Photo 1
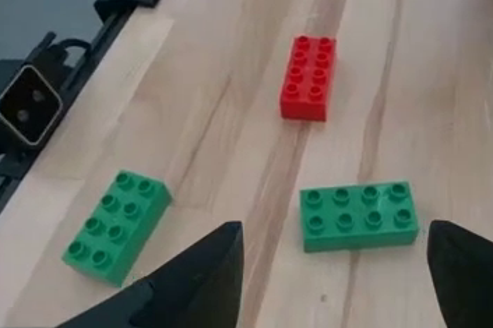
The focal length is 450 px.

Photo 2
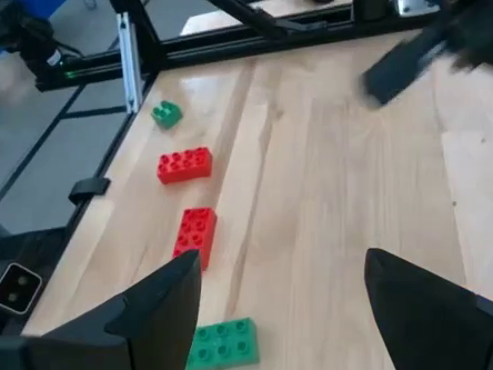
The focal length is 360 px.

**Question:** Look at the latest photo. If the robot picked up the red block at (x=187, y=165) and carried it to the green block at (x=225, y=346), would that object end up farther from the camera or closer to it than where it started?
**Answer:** closer

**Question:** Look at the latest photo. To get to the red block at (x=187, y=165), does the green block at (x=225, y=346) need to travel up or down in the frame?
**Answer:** up

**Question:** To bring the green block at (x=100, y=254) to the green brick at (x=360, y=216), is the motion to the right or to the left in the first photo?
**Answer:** right

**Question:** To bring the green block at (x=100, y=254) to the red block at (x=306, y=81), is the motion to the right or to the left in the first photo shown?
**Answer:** right

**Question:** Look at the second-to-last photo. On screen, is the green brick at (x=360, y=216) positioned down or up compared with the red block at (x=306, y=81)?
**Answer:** down

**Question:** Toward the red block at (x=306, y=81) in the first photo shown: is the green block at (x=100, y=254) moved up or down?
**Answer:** up

